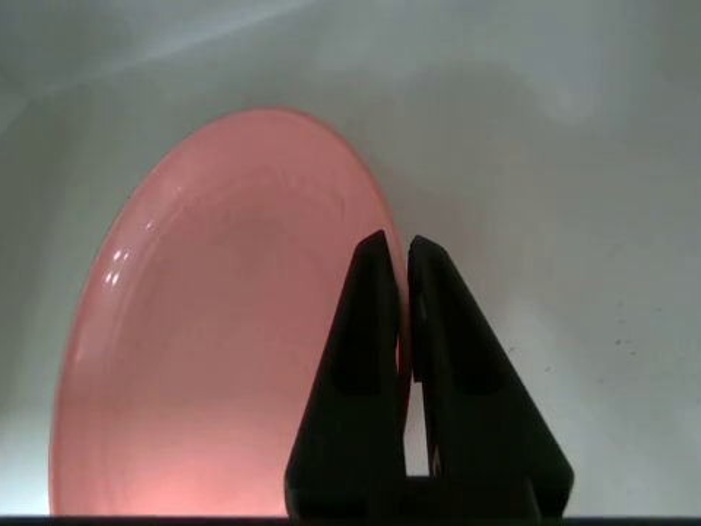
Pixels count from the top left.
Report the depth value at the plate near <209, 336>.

17.4 cm

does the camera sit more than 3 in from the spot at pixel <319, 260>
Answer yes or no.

yes

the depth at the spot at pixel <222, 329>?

17.2 cm

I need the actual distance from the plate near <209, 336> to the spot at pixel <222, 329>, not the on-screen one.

0.6 cm

